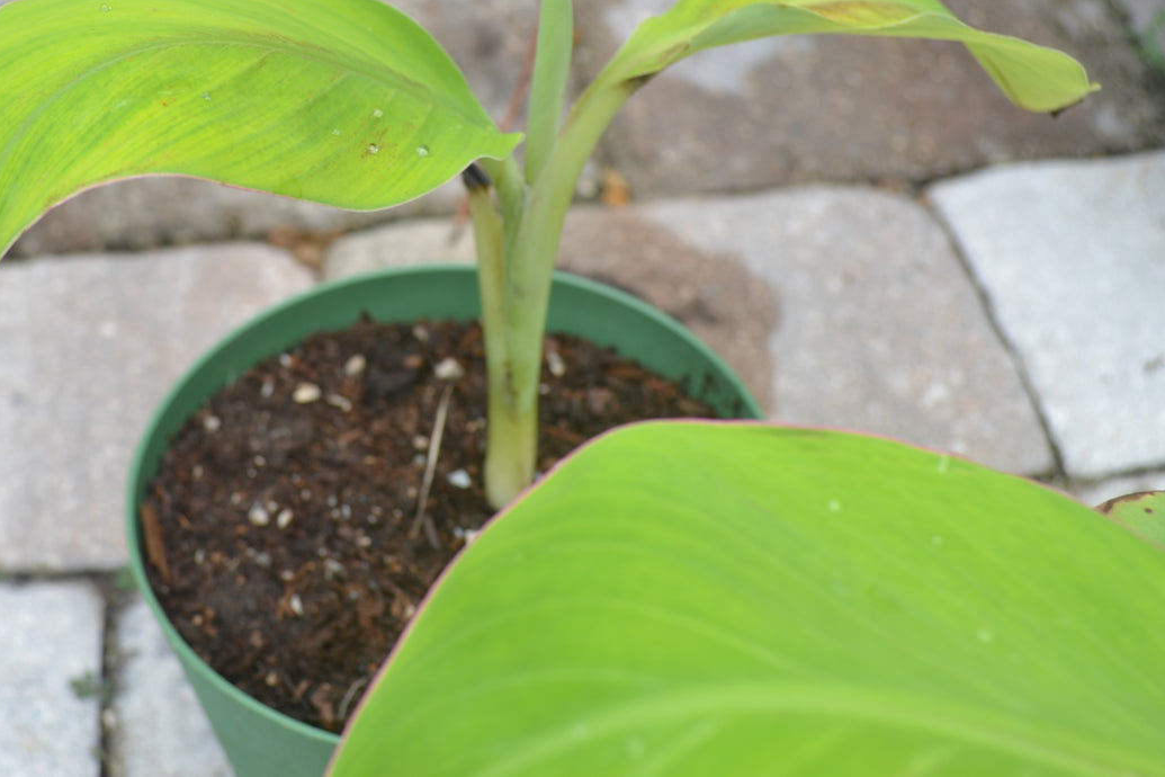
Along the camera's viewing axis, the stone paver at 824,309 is sixty-two centimetres out.
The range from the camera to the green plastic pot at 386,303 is fifty-two centimetres.
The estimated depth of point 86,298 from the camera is sixty-three centimetres.
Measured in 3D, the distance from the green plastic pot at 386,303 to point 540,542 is twenty-one centimetres.
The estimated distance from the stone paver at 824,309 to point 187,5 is thirty-two centimetres.
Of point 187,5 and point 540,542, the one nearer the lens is point 540,542.
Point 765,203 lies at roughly sixty-six centimetres from the camera.
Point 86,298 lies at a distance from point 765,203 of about twenty-five centimetres.
